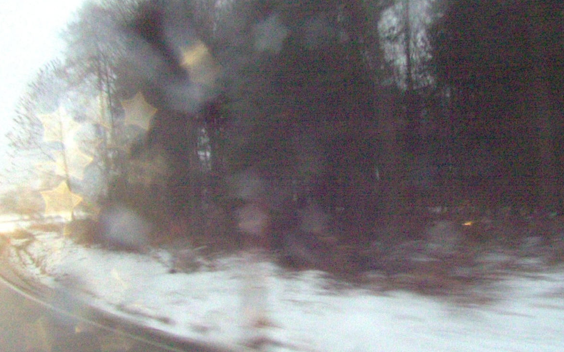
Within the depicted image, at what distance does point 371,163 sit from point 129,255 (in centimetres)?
1029

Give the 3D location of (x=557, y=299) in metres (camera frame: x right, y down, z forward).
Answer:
(4.51, 1.98, 7.70)

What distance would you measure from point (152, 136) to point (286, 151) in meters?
9.69

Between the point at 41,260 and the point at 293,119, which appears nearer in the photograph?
the point at 293,119

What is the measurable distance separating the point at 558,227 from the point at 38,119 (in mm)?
31751

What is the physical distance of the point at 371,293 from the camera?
9770mm

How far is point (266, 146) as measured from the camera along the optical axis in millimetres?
14290

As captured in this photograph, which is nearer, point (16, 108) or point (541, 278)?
point (541, 278)

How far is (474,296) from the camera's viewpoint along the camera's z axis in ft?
25.3

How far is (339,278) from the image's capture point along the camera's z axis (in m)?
10.7

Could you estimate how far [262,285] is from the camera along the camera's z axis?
10.8 m

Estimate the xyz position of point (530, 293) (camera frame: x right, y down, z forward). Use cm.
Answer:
(465, 214, 880)

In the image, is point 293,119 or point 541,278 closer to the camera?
point 541,278

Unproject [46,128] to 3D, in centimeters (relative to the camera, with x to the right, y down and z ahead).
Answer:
(-1698, -332, 3466)

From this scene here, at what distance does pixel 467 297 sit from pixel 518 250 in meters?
1.62

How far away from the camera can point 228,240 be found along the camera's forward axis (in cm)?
1785

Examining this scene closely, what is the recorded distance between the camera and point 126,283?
12.4 m

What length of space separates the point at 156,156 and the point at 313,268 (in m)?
14.8

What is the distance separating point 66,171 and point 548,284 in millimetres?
33116

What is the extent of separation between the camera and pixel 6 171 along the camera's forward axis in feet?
109

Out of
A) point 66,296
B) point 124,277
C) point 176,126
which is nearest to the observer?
point 66,296

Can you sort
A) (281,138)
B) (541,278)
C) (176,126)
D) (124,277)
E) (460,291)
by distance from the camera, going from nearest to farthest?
1. (460,291)
2. (541,278)
3. (124,277)
4. (281,138)
5. (176,126)

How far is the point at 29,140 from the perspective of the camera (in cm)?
3205
